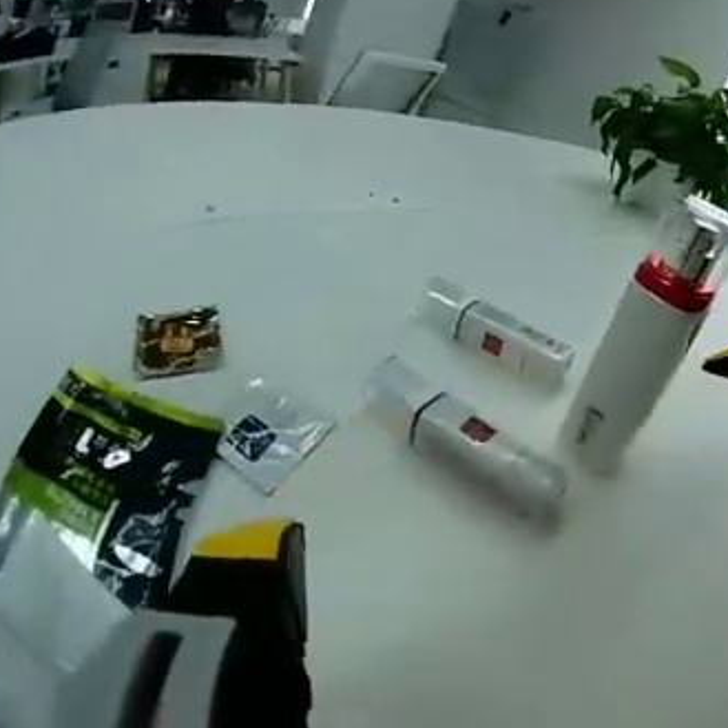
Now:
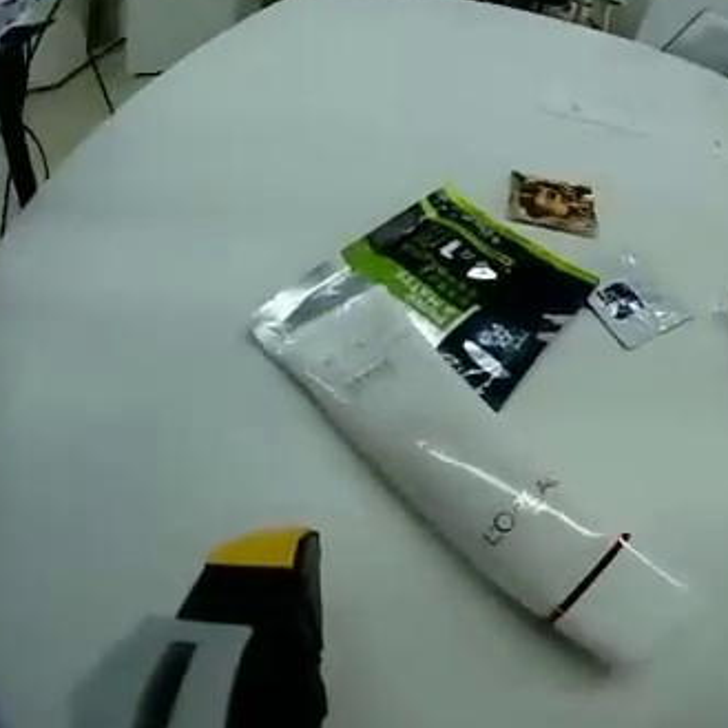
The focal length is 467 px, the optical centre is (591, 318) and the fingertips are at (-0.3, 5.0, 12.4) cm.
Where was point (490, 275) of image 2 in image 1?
[123, 458]
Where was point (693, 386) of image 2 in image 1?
[350, 508]
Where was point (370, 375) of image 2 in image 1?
[51, 617]
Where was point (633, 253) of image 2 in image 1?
[260, 373]
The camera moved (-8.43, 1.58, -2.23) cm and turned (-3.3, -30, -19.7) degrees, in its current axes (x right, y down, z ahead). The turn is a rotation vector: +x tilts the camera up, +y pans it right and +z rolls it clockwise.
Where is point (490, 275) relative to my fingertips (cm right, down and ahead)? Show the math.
Same point in image 1: (123, 458)
Lens distortion: too large to triangulate
Estimated depth ≈ 25.2 cm
Right of the camera ≈ -5.6 cm
Down from the camera ≈ -2.3 cm
From the fingertips = (right, down, depth) − fingertips = (-5.6, -2.3, 25.2) − (-0.3, 5.0, 12.4) = (-5.3, -7.3, 12.8) cm
Would closing now pinch that exact spot? no
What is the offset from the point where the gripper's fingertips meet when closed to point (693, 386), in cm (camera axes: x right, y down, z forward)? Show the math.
Same point in image 1: (350, 508)
Lens distortion: too large to triangulate
Estimated depth ≈ 25.2 cm
Right of the camera ≈ 5.6 cm
Down from the camera ≈ 3.8 cm
From the fingertips = (right, down, depth) − fingertips = (5.6, 3.8, 25.2) − (-0.3, 5.0, 12.4) = (5.9, -1.2, 12.8) cm
Would closing now pinch that exact spot? no
